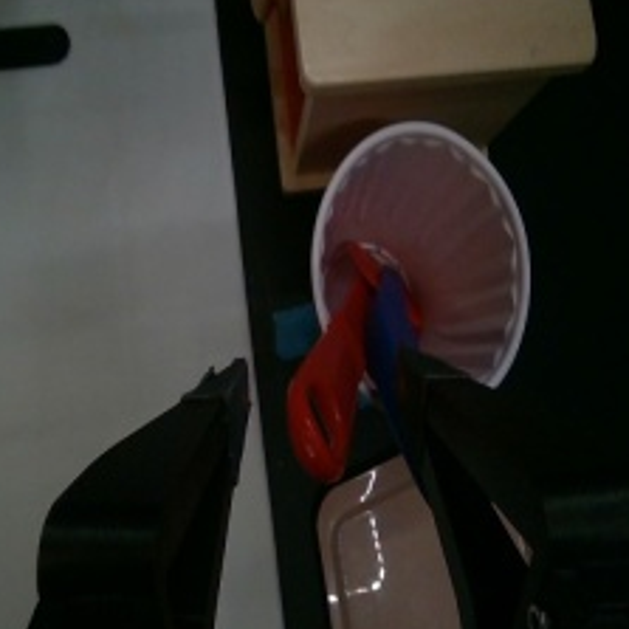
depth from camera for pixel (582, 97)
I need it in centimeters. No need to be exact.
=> 34 cm.
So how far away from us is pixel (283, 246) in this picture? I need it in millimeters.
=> 289 mm.
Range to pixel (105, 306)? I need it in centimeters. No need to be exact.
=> 26 cm.
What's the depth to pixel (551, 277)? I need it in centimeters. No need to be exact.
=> 32 cm.
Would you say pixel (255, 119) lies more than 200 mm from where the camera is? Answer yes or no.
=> Yes.
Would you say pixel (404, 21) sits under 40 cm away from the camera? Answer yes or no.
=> Yes.
